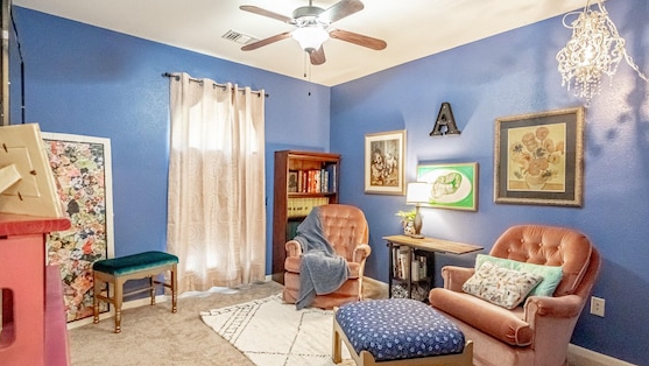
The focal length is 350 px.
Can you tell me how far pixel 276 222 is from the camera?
4219mm

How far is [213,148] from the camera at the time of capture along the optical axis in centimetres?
373

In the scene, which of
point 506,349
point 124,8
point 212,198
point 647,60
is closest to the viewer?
point 506,349

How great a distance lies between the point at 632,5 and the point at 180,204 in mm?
3986

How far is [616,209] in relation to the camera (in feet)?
7.80

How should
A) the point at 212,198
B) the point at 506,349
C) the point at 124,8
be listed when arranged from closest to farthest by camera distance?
1. the point at 506,349
2. the point at 124,8
3. the point at 212,198

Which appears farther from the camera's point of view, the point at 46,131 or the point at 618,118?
the point at 46,131

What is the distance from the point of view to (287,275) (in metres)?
3.42

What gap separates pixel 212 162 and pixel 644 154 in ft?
11.8

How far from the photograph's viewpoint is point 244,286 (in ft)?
12.9

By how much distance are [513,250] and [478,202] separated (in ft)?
2.17

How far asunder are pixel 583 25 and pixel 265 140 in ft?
10.4

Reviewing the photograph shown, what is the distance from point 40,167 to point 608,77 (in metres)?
3.15

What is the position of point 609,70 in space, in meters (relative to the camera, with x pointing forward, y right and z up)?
(2.38, 1.99, 0.78)

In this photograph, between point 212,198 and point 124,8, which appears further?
point 212,198

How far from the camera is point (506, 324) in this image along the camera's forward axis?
1.89m

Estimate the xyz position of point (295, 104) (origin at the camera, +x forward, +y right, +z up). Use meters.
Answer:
(4.52, -0.37, 1.02)

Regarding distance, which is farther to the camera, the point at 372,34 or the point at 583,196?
the point at 372,34

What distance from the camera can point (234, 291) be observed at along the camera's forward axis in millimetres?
3767

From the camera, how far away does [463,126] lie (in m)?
3.31

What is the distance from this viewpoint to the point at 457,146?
3.36 metres

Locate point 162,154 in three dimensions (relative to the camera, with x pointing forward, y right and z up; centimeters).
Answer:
(349, -160, 28)

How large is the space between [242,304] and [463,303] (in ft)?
6.90
